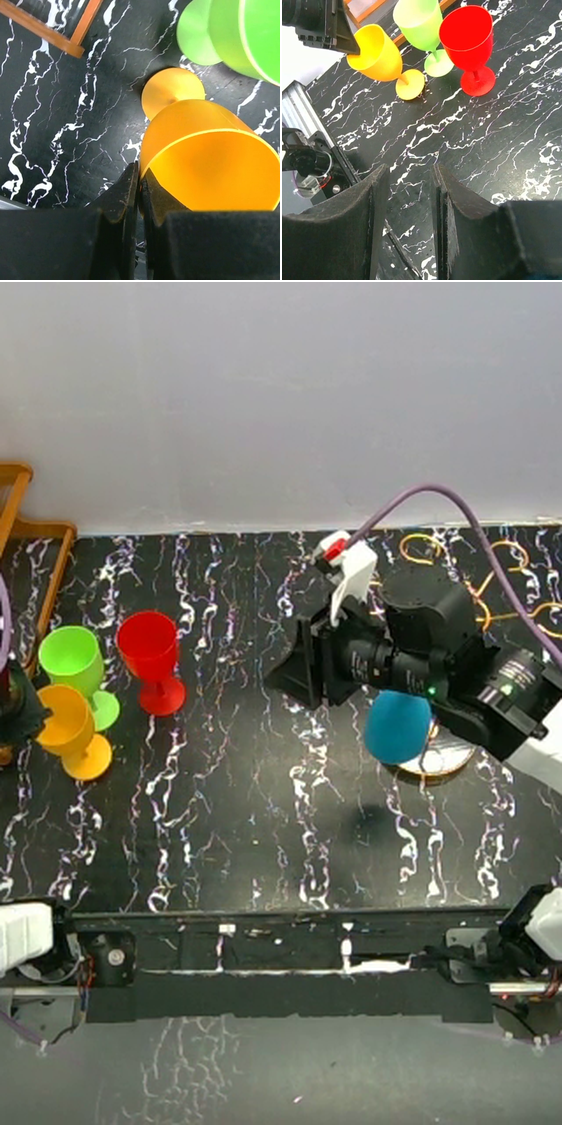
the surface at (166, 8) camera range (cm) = 25
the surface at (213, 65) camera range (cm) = 27
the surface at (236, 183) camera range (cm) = 16
